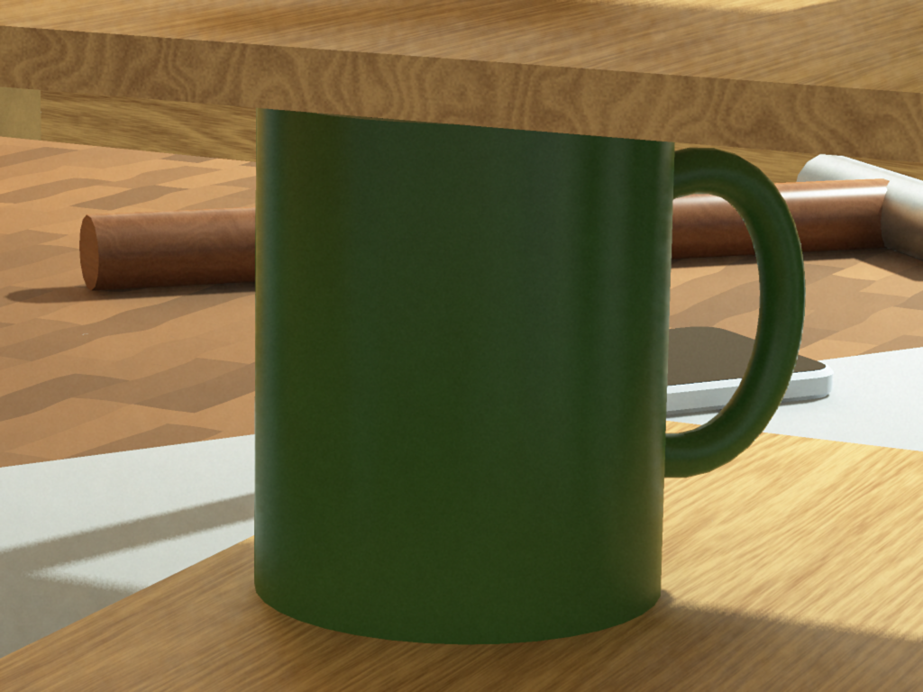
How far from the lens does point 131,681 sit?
0.623 m

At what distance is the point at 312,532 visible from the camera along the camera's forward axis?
0.658 m

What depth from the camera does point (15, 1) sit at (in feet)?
1.932

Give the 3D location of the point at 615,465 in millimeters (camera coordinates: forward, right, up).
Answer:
(656, 31, -24)

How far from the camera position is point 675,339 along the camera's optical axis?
958 millimetres

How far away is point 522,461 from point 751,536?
10.7cm

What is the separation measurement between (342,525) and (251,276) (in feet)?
1.421

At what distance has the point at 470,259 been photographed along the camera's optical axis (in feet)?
2.079

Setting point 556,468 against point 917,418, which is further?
point 917,418

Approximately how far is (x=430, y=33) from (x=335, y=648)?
15.0cm

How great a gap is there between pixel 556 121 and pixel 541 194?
124 millimetres

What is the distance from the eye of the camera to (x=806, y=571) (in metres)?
0.707

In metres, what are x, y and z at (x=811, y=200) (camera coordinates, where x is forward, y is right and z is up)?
(1.148, 0.124, 0.051)

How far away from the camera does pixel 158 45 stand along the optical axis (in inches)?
21.19

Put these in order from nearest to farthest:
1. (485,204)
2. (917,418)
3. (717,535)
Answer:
(485,204), (717,535), (917,418)

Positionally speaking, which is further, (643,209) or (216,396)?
(216,396)

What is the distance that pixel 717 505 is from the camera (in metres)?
0.761

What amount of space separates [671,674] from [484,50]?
15.9cm

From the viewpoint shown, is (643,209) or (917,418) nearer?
(643,209)

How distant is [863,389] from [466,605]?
1.015 ft

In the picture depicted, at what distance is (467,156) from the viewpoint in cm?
63.0

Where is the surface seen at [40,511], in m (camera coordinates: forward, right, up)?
(0.785, -0.102, -0.040)

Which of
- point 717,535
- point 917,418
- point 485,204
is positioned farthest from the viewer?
point 917,418
